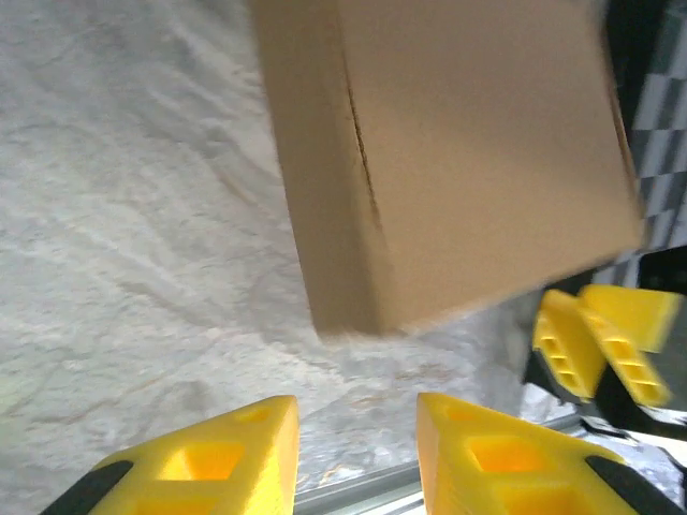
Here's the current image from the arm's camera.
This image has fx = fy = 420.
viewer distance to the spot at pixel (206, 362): 199 mm
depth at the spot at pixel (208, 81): 161 mm
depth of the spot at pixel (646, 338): 199 mm
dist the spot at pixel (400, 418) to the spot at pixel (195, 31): 279 mm
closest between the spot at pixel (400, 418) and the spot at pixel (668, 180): the spot at pixel (400, 418)
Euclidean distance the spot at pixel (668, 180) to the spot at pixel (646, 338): 280 mm
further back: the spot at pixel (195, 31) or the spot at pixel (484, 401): the spot at pixel (484, 401)
